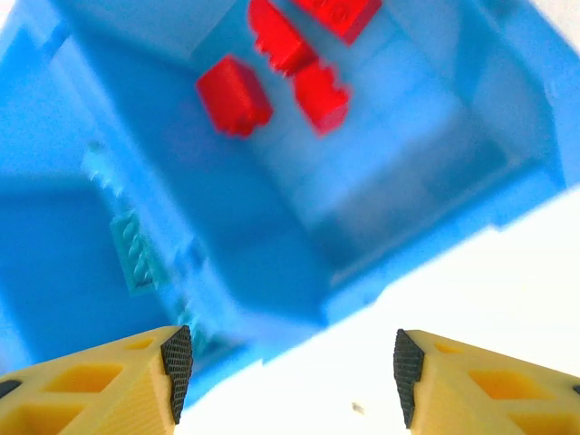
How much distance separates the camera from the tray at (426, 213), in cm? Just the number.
22
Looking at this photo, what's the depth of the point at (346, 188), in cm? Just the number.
24
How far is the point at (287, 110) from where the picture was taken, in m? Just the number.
0.25
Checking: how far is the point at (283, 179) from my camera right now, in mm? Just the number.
254
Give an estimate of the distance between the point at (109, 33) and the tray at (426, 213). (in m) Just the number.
0.22
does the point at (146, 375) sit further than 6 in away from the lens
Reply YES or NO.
NO
